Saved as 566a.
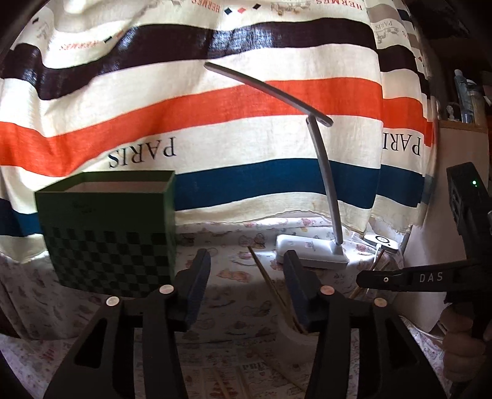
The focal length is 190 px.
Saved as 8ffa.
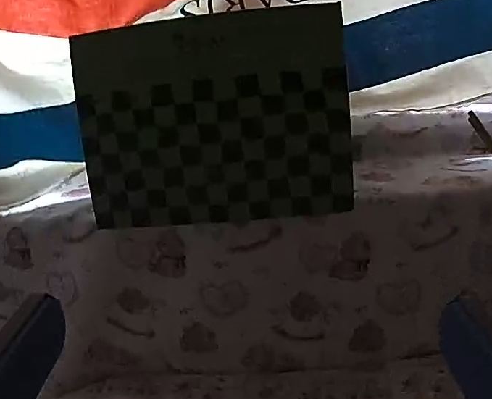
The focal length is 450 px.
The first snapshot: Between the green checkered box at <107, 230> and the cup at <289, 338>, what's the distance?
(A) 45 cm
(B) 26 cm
B
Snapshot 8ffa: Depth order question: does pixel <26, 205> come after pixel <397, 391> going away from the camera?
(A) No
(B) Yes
B
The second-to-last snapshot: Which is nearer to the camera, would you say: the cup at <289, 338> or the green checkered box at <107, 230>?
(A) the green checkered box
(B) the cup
A
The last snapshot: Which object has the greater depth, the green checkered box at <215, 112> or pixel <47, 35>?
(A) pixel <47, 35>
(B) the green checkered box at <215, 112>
A
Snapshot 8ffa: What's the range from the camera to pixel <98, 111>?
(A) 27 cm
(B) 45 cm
A
